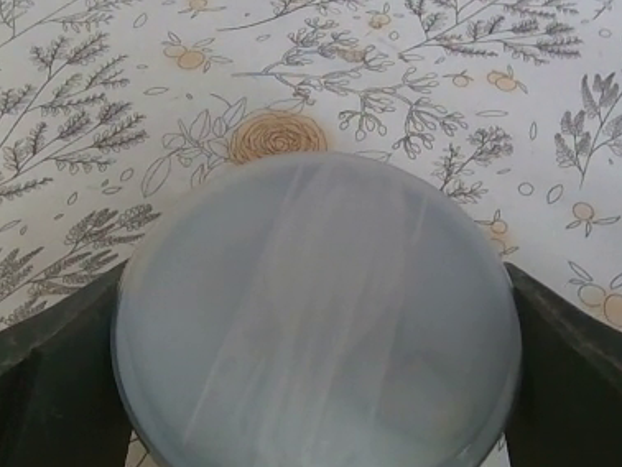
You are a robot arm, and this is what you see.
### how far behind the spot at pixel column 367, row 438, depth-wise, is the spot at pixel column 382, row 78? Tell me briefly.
Just about 0.176 m.

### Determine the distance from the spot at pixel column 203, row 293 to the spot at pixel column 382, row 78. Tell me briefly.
Estimated: 0.188 m.

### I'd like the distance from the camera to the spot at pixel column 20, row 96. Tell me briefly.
It's 0.270 m away.

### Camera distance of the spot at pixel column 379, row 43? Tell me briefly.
Somewhere near 0.296 m.

